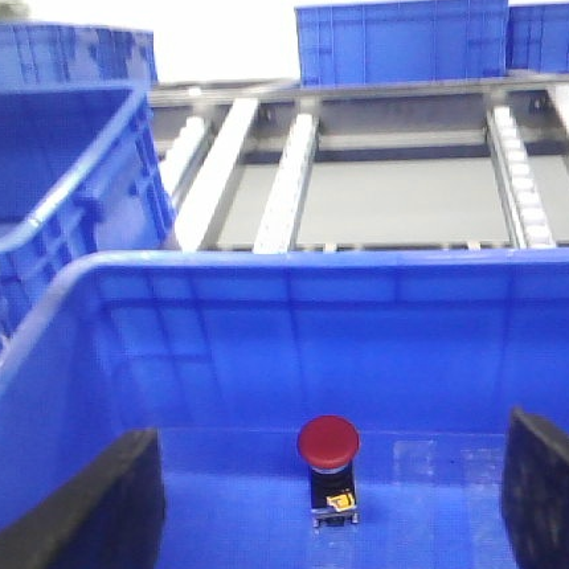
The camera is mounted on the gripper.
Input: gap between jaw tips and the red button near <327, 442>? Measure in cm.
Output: Distance is 28.5 cm.
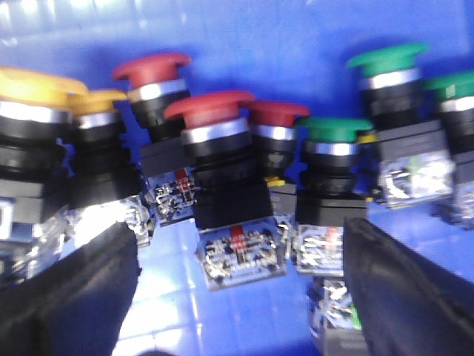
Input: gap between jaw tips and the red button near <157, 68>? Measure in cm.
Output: Distance is 8.5 cm.
